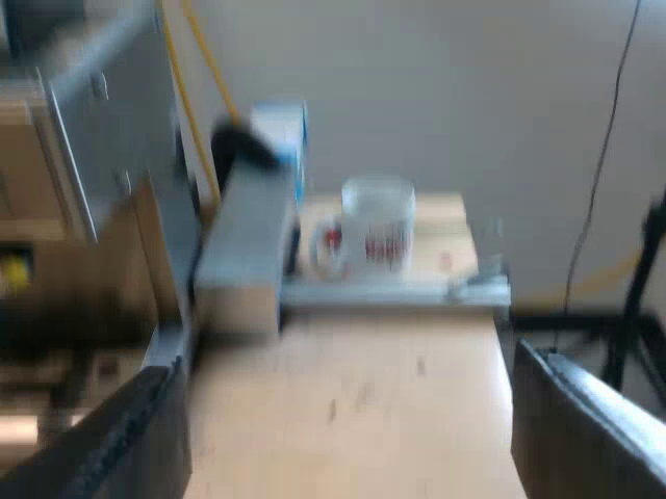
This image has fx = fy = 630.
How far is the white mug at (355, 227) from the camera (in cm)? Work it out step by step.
True size ~ 10.5 cm
Endpoints: (316, 227), (412, 227)
Size in pixels = 412 - 316 = 96 px
Depth = focal length * true size / size in pixels = 630 * 10.5 / 96 = 68.9 cm
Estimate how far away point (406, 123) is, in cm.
134.0
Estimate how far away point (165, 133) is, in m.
0.559
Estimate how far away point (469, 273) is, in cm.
67.1
